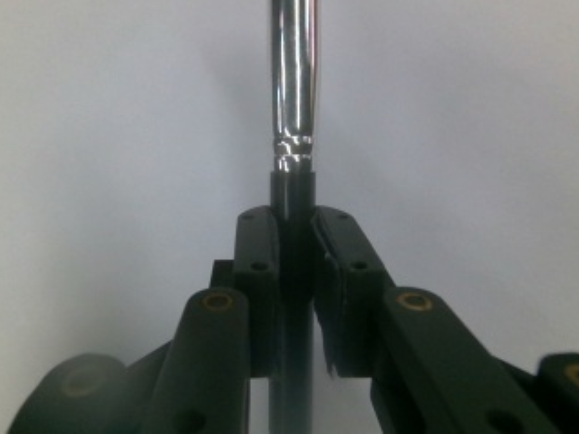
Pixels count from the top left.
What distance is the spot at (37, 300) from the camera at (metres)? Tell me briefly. The camera sees the spot at (37, 300) at a depth of 0.150 metres.
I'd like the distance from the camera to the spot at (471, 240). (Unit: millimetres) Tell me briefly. The spot at (471, 240) has a depth from the camera of 150 millimetres.
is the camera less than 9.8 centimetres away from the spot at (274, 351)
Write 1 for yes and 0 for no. 1
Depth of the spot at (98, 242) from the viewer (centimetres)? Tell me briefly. The depth of the spot at (98, 242) is 15.5 centimetres.
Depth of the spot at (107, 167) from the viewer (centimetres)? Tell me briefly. The depth of the spot at (107, 167) is 16.2 centimetres.
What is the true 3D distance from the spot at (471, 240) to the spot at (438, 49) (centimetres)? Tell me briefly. The spot at (471, 240) and the spot at (438, 49) sit about 8.1 centimetres from each other.
